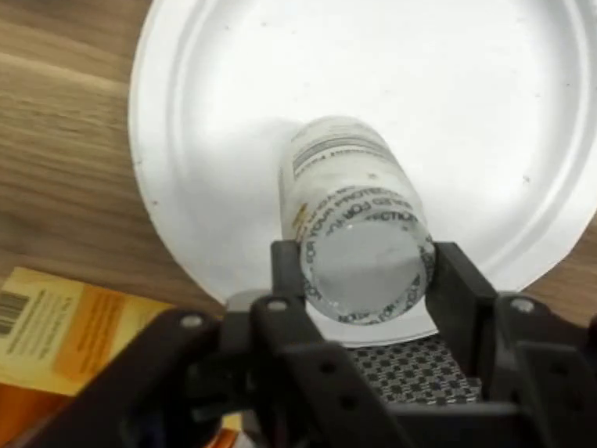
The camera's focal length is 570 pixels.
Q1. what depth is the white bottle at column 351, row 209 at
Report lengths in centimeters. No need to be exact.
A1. Roughly 16 centimeters from the viewpoint.

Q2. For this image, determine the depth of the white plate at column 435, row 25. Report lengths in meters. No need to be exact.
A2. 0.25 meters.

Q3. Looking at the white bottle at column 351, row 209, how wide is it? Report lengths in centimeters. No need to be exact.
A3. 4 centimeters, roughly.

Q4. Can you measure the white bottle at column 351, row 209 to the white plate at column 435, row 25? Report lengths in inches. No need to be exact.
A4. It comes to 5 inches.

